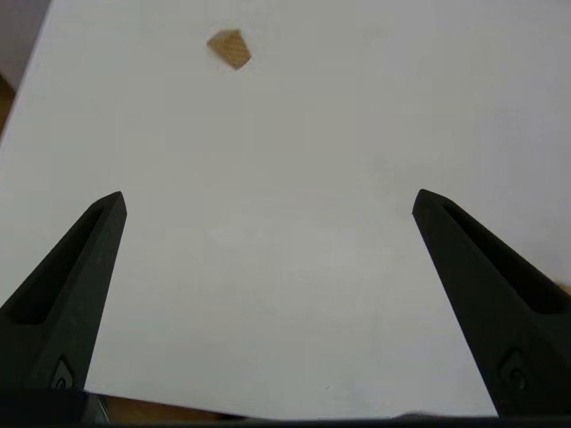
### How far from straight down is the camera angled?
19 deg.

